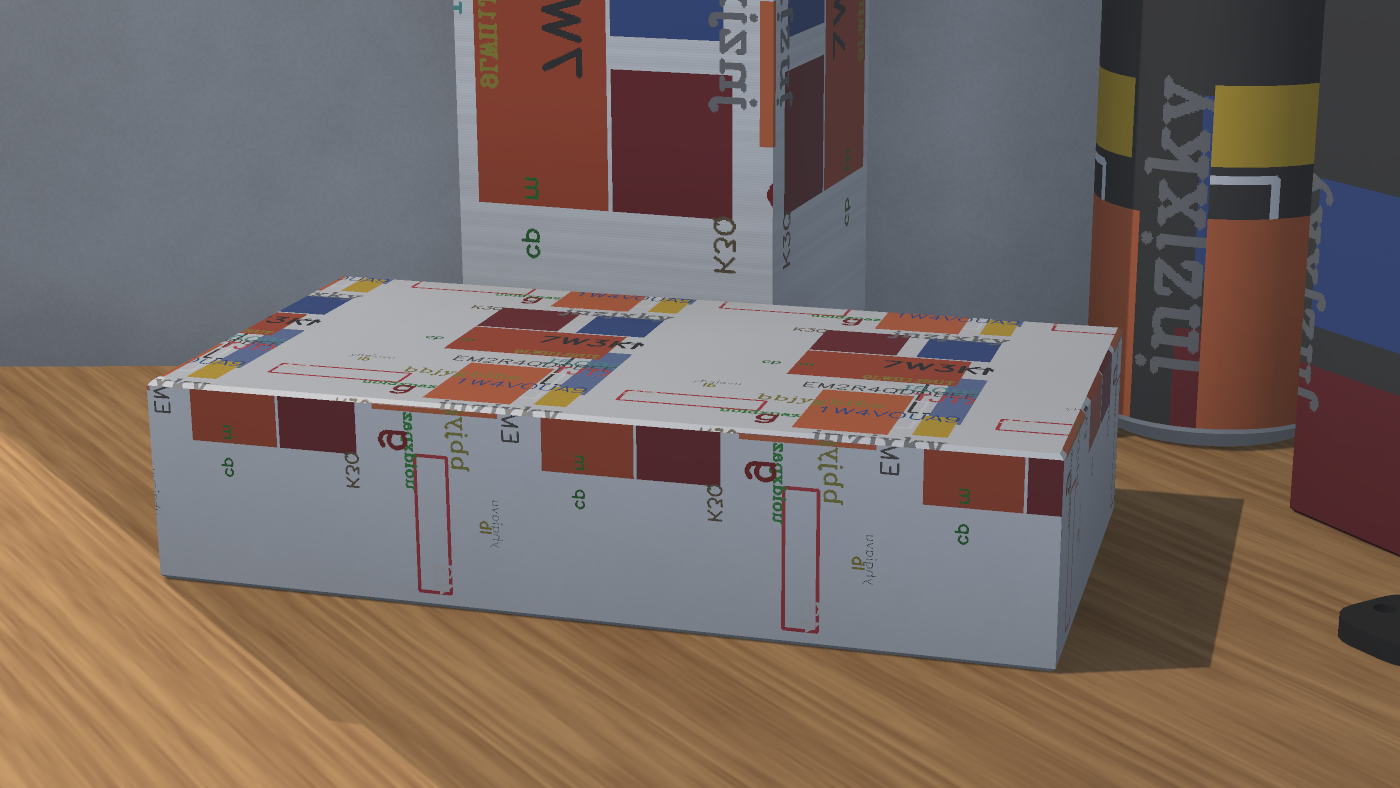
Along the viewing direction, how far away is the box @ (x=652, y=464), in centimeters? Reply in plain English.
Roughly 39.2 cm.

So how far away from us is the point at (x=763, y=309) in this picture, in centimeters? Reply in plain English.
Approximately 46.1 cm.

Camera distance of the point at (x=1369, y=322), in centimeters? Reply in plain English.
Somewhere near 43.1 cm.

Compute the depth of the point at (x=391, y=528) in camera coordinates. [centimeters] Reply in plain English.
Depth: 40.9 cm.

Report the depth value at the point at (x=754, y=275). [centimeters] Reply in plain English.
Looks like 46.7 cm.

